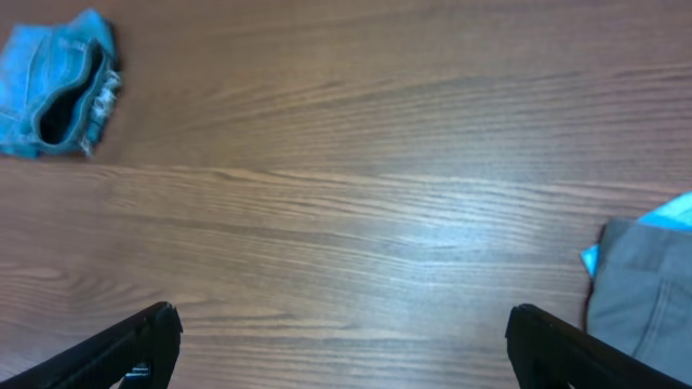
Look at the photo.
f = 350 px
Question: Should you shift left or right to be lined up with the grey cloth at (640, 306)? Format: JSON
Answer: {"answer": "right"}

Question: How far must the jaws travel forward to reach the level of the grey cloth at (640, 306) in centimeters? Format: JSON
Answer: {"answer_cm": 15.5}

